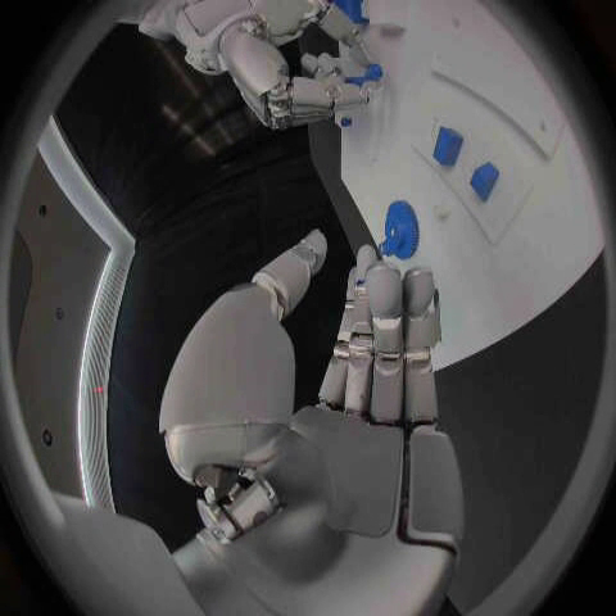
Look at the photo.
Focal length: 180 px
Check which of the spot at (235,198) and the blue gear at pixel (403,231) is farther from the camera. -> the spot at (235,198)
Report the depth value at the spot at (451,331). [cm] -> ~15.1 cm
Which is nearer to the camera, would you say: the spot at (212,217) or the spot at (335,143)? -> the spot at (335,143)
Depth reading at the spot at (220,193), in cm? -> ~118.9 cm
How much is the distance from the blue gear at pixel (403,231) to the spot at (212,217), in cm? -> ~131.7 cm
